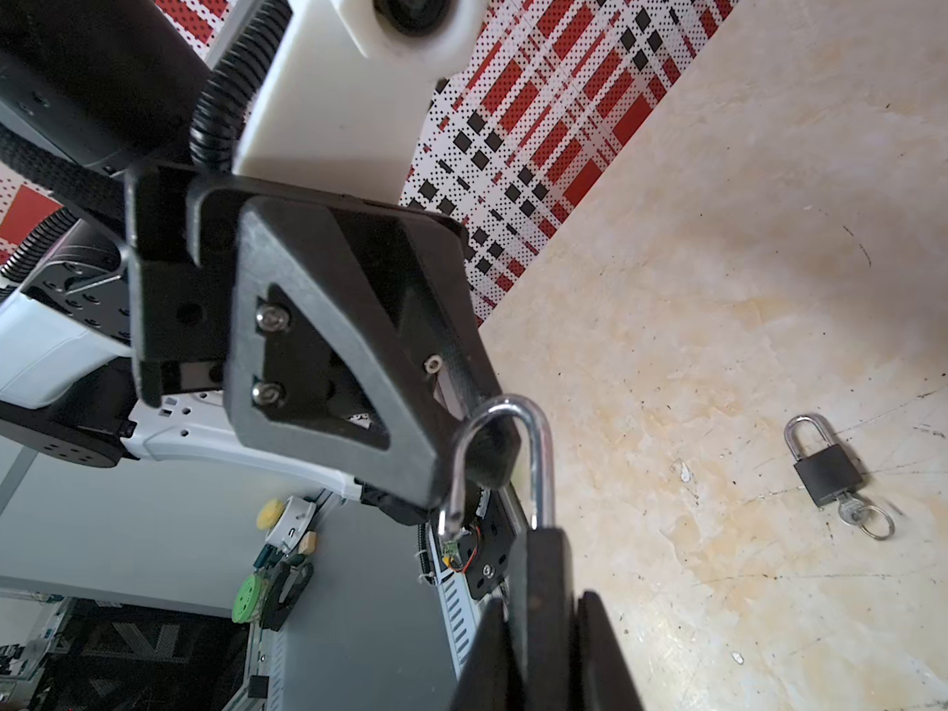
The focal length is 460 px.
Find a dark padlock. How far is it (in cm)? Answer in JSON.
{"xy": [827, 470], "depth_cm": 30.1}
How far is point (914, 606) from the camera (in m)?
0.26
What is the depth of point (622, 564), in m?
0.39
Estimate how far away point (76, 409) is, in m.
0.34
